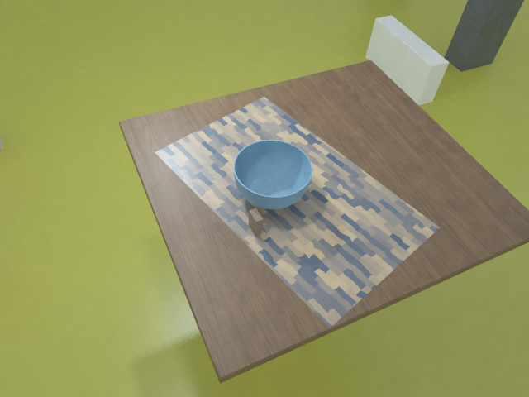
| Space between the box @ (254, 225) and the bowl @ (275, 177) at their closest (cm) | 1.5 cm |
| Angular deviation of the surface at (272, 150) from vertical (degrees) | 10 deg |
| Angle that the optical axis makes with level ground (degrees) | 50 deg |
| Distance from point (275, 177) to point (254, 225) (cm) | 20.3 cm |
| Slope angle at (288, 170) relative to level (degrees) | 52 deg |
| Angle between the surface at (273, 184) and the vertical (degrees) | 90 deg |
